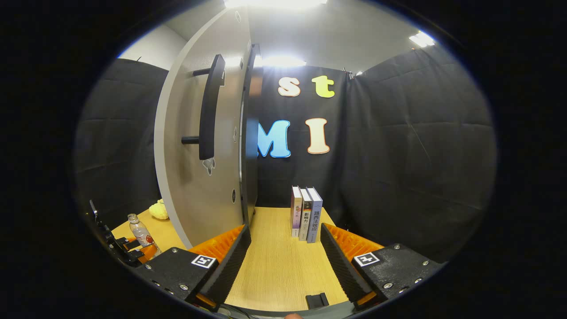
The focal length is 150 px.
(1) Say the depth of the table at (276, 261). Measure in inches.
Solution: 14.9
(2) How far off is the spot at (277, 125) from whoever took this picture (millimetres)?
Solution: 1006
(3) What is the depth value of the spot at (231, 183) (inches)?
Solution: 13.9
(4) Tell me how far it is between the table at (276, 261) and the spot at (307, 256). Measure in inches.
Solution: 4.7
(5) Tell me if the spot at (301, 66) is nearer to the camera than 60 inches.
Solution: Yes
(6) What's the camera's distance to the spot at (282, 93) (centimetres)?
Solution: 102.6
